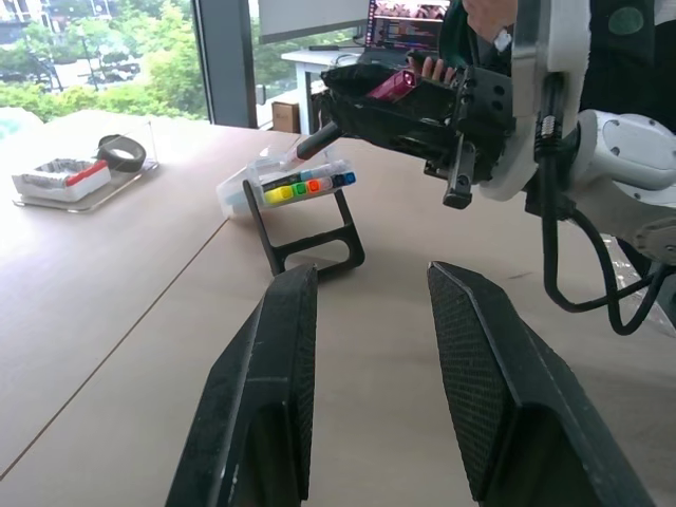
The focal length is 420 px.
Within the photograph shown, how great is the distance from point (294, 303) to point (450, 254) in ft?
1.024

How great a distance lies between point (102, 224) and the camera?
398 mm

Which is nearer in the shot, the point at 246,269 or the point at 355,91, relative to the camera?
the point at 355,91

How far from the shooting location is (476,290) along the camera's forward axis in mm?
78

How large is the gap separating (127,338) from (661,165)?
0.329 metres

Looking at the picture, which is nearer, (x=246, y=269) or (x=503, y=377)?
(x=503, y=377)

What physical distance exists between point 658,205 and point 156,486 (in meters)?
0.284

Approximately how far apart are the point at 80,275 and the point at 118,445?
0.561ft

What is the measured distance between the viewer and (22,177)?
422mm

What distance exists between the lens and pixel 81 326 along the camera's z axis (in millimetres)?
283

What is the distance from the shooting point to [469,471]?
7.3 centimetres

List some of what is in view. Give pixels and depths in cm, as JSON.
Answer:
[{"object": "pen holder", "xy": [311, 242], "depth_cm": 33.4}]

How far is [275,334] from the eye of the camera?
69 millimetres

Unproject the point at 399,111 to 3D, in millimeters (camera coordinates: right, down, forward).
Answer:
(34, -77, 220)

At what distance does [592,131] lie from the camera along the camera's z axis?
211 mm

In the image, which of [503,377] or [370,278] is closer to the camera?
[503,377]

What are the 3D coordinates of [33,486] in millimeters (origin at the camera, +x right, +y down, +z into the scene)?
(-143, 110, 195)

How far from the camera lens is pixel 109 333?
0.279 meters
